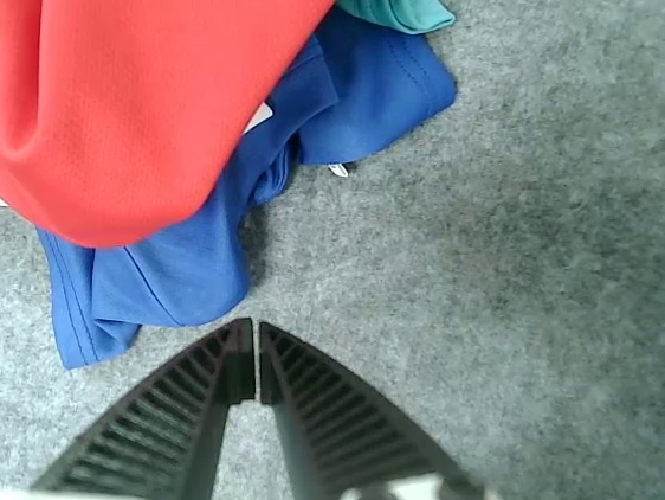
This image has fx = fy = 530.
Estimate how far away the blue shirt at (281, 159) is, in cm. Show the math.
Actual size ≈ 21.7 cm
Edges: (54, 330), (430, 48)
Size in the image = √((430 − 54)² + (330 − 48)²) = 470 px
Distance = focal length × actual size / size in the image = 530 × 21.7 / 470 = 24.5 cm
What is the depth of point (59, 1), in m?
0.13
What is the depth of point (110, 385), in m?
0.26
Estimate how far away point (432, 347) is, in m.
0.23
